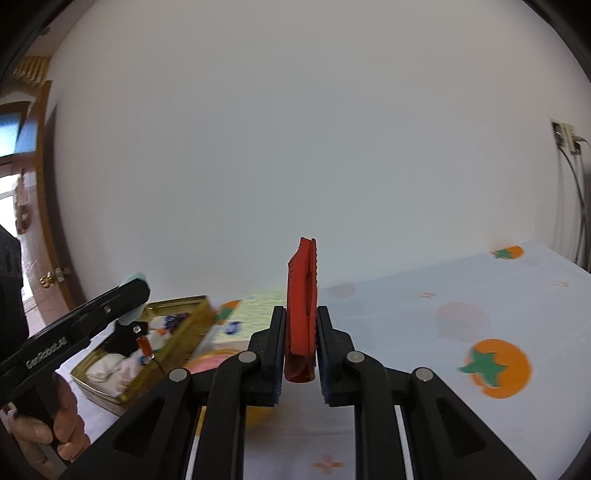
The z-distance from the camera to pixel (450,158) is two hundred ninety-three millimetres.
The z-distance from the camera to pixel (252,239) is four hundred ten millimetres.
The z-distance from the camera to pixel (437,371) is one hundred eighty millimetres.
